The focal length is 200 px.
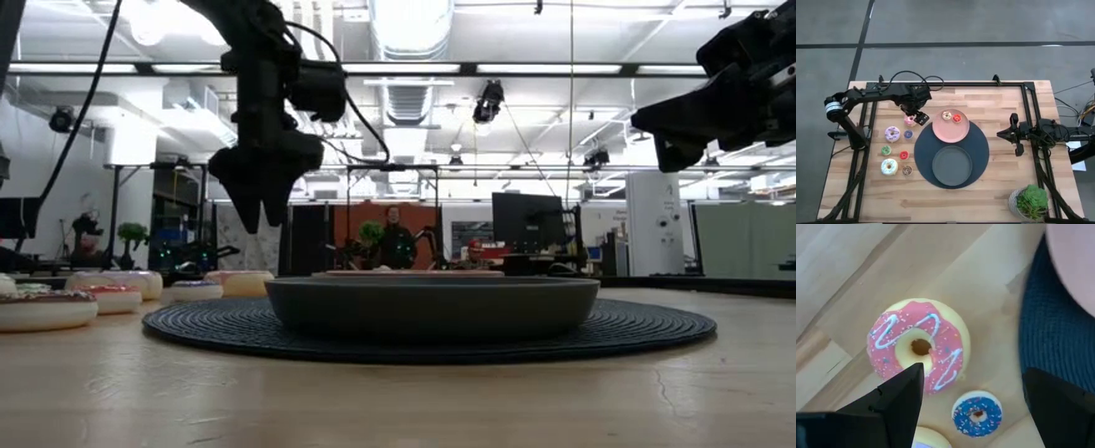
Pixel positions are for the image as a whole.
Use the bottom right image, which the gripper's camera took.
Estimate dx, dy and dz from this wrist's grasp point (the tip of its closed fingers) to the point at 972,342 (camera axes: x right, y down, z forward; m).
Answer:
(0.009, -0.014, 0.077)

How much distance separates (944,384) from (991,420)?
63 millimetres

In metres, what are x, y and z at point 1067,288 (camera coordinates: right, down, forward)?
(0.086, -0.034, 0.137)

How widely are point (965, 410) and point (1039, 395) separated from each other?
0.110m

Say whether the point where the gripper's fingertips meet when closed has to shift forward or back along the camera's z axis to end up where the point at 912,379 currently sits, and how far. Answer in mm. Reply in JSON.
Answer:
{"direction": "back", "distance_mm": 26}

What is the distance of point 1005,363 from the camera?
19.1cm

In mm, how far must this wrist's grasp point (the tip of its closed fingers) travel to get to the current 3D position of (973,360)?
83

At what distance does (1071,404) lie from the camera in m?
0.065

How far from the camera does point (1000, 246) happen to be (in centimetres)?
16.2

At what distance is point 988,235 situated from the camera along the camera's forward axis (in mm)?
160

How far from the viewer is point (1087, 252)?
0.474 feet

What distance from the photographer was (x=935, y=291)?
0.174m

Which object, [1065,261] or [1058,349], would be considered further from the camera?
[1058,349]

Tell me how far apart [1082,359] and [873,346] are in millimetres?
189

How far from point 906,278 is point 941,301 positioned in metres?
0.035

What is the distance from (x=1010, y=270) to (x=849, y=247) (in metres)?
0.132

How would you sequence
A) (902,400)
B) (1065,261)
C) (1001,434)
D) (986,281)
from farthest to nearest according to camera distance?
(1001,434)
(986,281)
(1065,261)
(902,400)

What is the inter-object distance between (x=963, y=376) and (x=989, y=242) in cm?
12.1

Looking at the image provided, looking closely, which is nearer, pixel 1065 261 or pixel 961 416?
pixel 1065 261

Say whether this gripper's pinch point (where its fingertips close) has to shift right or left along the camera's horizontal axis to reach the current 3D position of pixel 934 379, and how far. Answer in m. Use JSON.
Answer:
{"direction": "left", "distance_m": 0.026}

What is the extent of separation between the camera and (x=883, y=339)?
0.157 metres

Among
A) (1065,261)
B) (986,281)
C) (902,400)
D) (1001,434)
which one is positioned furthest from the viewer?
(1001,434)

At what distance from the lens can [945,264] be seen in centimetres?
16.7

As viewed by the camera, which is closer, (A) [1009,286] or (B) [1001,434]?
(A) [1009,286]

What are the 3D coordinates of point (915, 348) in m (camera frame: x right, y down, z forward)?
(-0.026, 0.011, 0.179)

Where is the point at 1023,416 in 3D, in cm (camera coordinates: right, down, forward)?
(8.3, 8.5, 20.8)

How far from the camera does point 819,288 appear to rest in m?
0.175
